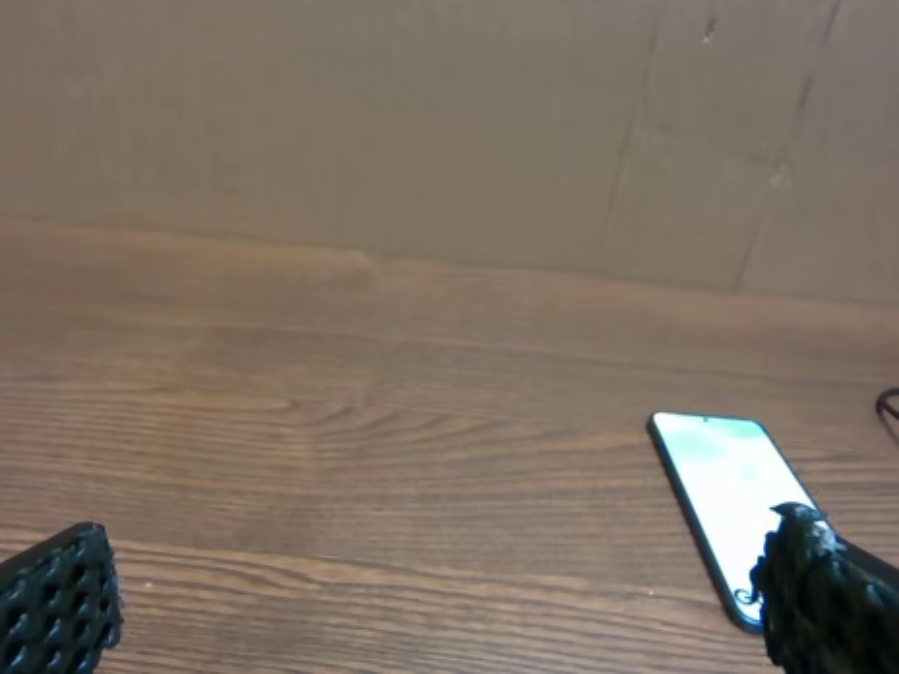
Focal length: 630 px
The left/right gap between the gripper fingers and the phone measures 18.2 centimetres right.
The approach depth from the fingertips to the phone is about 22.2 centimetres.
